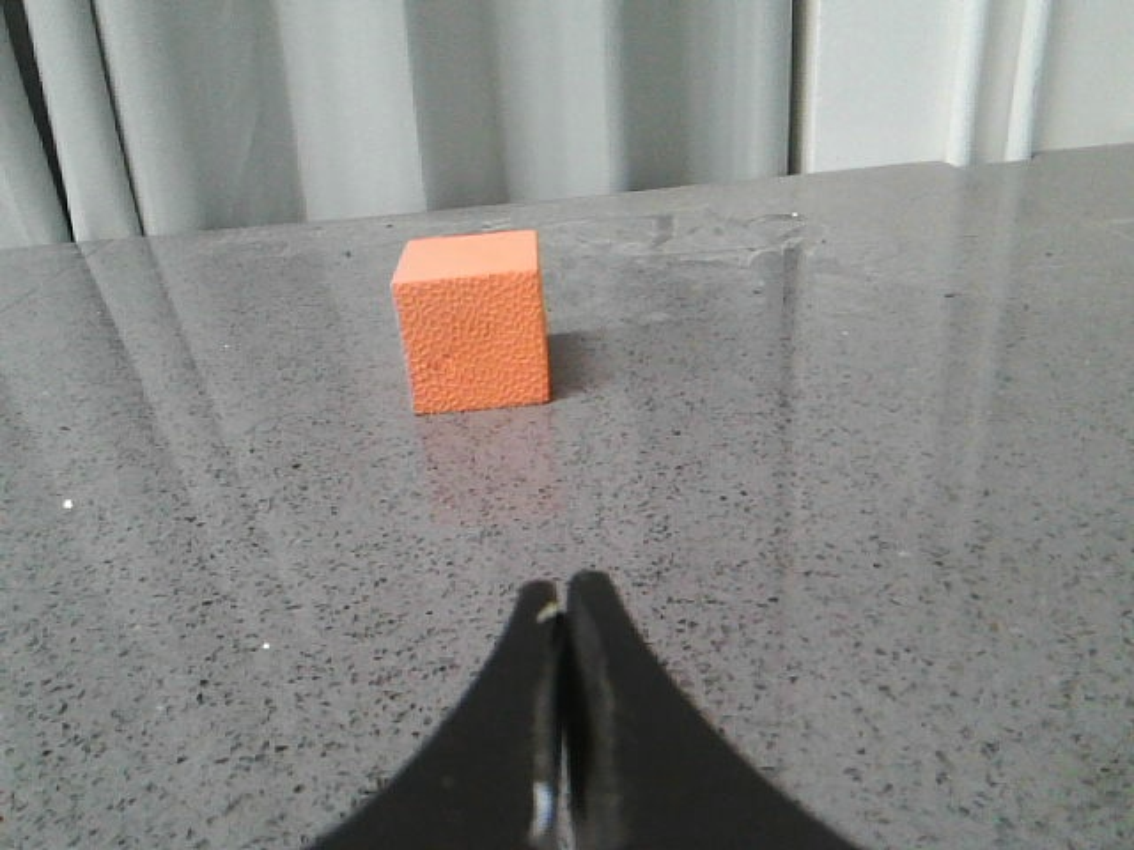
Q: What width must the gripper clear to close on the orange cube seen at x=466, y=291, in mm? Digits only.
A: 58
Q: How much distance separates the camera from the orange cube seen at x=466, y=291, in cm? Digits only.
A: 34.9
